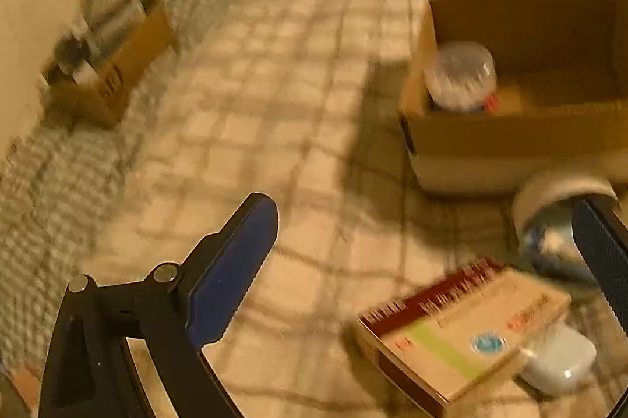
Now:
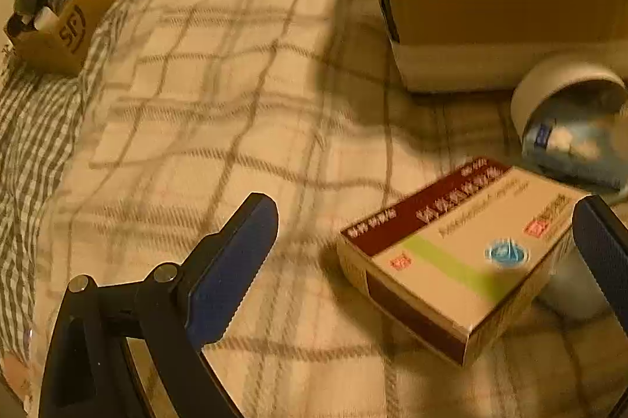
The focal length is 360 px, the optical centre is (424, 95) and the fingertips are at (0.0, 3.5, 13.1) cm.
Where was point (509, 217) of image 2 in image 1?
[496, 314]
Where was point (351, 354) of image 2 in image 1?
[360, 408]
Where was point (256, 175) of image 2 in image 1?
[290, 263]
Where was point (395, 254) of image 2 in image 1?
[400, 337]
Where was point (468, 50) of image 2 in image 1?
[476, 163]
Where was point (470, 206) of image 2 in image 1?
[467, 302]
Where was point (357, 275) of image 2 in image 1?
[370, 351]
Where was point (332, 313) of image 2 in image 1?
[348, 378]
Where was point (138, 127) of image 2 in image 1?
[182, 206]
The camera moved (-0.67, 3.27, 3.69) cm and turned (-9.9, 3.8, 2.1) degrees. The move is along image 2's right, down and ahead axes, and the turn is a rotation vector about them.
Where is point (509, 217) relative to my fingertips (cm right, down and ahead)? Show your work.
Match in image 1: (496, 314)
Lens distortion: too large to triangulate
Depth ≈ 14.9 cm
Right of the camera ≈ 3.8 cm
Down from the camera ≈ 5.4 cm
From the fingertips = (right, down, depth) − fingertips = (3.8, 5.4, 14.9) − (0.0, 3.5, 13.1) = (3.8, 1.9, 1.8) cm
If I closed now, would that point be between the fingertips? no
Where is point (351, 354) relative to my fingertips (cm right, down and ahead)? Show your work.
Match in image 1: (360, 408)
Lens distortion: too large to triangulate
Depth ≈ 11.8 cm
Right of the camera ≈ -3.0 cm
Down from the camera ≈ 10.7 cm
From the fingertips = (right, down, depth) − fingertips = (-3.0, 10.7, 11.8) − (0.0, 3.5, 13.1) = (-3.0, 7.2, -1.3) cm
If I closed now, would that point be between the fingertips? no
